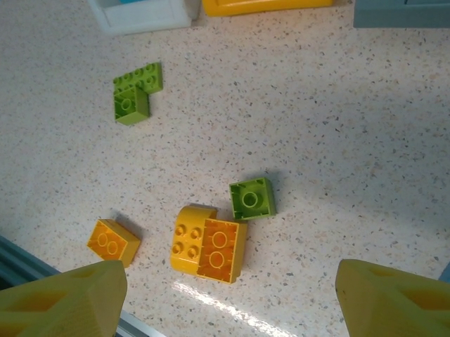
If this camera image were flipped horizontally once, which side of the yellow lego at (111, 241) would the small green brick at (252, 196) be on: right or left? Left
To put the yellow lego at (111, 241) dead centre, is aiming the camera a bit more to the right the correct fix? No
